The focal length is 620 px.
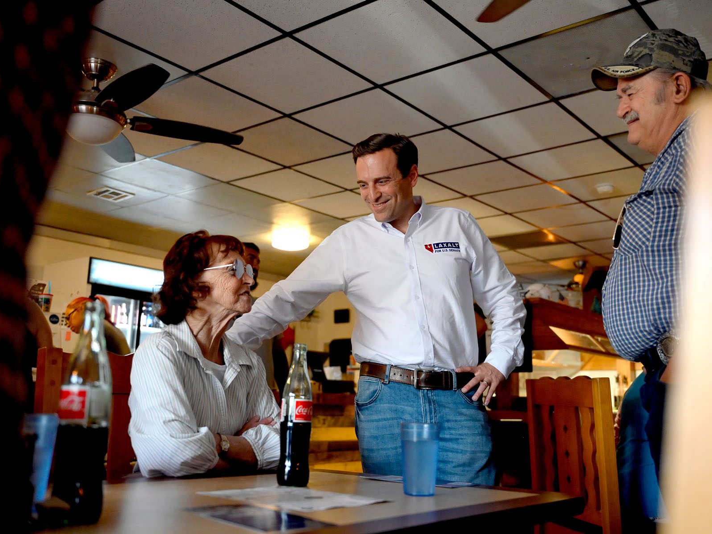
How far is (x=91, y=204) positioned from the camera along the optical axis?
6.42 m

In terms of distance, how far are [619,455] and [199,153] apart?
3.92 m

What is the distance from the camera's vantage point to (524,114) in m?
4.12

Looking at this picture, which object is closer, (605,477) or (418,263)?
(605,477)

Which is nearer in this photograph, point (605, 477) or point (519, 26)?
point (605, 477)

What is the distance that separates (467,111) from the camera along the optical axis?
4.09 m

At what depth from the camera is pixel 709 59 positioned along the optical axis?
11.2 ft

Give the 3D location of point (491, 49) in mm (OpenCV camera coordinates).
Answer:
(729, -1168, 3349)

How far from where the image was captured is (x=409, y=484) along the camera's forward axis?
1060mm

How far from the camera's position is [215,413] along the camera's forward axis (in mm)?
1664

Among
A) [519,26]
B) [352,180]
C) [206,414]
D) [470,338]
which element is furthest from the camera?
[352,180]

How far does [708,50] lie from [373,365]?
2725 millimetres

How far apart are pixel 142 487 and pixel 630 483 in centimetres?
143

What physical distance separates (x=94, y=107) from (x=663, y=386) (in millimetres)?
3008

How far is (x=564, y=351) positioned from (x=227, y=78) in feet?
11.2

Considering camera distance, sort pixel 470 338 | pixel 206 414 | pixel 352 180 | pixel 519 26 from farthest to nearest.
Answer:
pixel 352 180, pixel 519 26, pixel 470 338, pixel 206 414

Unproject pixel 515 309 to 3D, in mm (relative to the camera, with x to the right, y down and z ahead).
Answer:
(535, 141, 2104)

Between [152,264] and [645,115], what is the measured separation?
7634 millimetres

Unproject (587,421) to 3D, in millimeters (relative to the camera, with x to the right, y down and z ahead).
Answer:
(661, 440, 1791)

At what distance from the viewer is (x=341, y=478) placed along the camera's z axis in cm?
129

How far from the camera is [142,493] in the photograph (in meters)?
1.01

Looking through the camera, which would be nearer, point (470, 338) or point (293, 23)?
point (470, 338)

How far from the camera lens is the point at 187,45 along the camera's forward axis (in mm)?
3330
